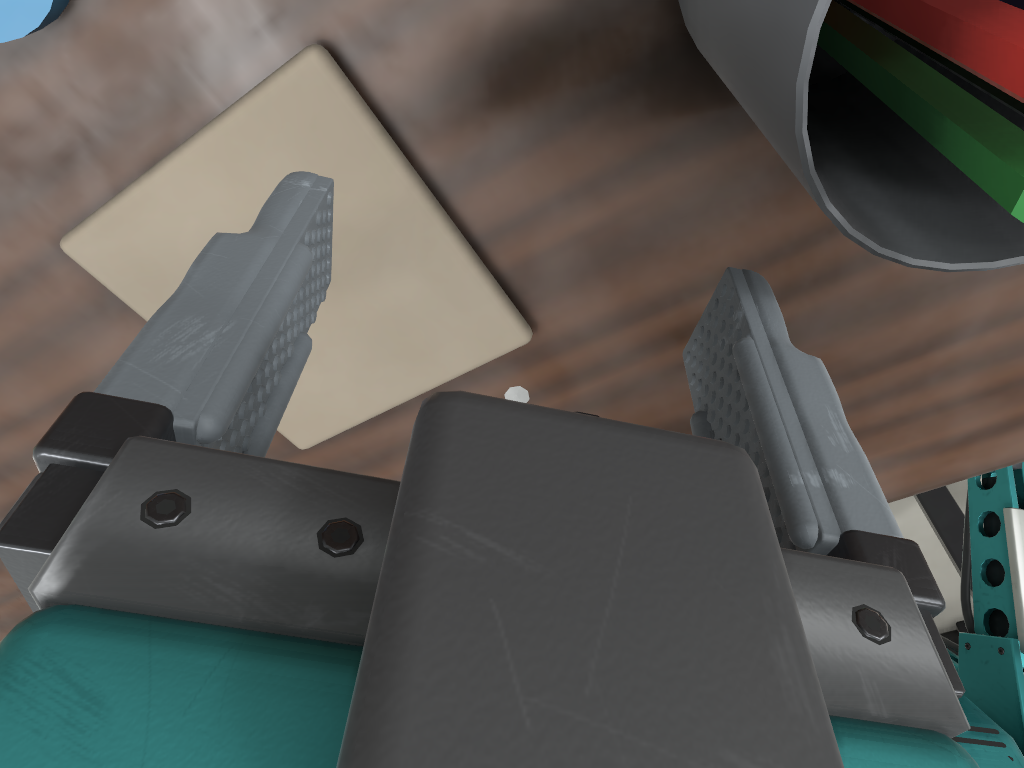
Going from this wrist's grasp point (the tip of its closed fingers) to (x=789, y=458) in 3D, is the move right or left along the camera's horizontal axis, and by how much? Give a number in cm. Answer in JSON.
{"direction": "right", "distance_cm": 4.4}

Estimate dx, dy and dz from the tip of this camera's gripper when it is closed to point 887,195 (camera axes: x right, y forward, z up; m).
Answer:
(0.081, -0.012, 0.015)

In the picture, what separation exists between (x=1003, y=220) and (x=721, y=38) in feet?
0.228

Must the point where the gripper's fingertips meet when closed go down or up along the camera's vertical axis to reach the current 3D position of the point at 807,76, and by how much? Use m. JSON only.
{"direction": "up", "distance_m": 0.021}

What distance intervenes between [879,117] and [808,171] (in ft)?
0.289

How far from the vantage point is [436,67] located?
203mm

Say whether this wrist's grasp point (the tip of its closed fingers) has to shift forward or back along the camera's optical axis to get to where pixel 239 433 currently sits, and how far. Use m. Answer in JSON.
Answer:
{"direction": "back", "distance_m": 0.050}

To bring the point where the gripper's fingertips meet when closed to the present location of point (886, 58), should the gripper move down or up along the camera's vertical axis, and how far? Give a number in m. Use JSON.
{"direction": "up", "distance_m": 0.038}

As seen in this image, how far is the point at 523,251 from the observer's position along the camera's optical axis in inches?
9.64

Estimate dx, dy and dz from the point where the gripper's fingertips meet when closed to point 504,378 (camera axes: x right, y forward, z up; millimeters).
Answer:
(-6, 130, -24)

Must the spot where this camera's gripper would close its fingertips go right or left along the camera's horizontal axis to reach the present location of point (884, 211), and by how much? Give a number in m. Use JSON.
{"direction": "right", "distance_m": 0.076}

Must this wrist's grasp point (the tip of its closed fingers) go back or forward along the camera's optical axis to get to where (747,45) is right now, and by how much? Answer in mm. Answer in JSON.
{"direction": "back", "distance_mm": 32}

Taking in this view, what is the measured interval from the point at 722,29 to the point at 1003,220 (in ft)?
0.229

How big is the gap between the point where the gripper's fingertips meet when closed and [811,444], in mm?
76

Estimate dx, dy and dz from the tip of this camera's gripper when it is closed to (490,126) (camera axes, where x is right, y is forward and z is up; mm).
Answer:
(-10, 58, 59)

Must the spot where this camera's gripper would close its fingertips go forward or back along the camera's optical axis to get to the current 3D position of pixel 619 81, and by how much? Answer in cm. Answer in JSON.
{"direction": "forward", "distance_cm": 4.9}

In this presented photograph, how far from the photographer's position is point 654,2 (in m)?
0.190

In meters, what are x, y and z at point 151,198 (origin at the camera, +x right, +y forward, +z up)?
(-0.124, 0.223, 0.064)

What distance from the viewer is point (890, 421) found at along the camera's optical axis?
0.300 metres

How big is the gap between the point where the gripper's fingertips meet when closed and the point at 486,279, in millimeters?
90
